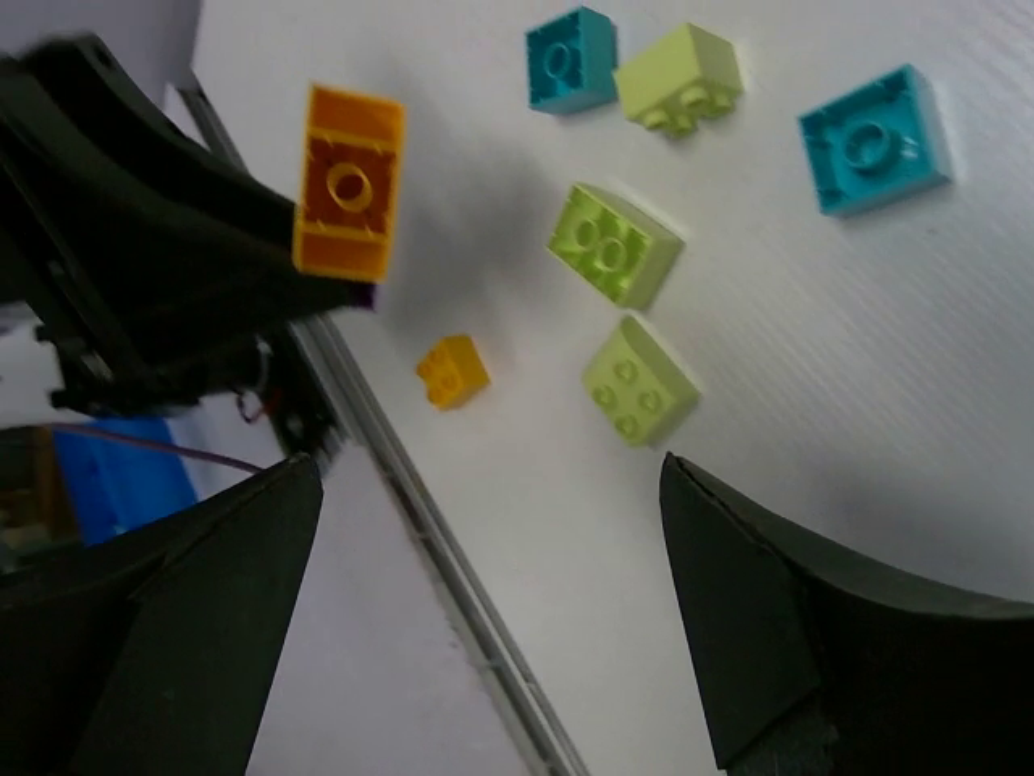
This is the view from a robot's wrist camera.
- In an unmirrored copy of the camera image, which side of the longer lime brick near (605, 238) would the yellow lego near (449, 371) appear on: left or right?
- Left
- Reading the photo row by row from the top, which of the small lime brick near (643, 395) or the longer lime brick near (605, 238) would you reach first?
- The longer lime brick
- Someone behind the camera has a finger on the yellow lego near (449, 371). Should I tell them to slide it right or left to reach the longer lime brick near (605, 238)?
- Right
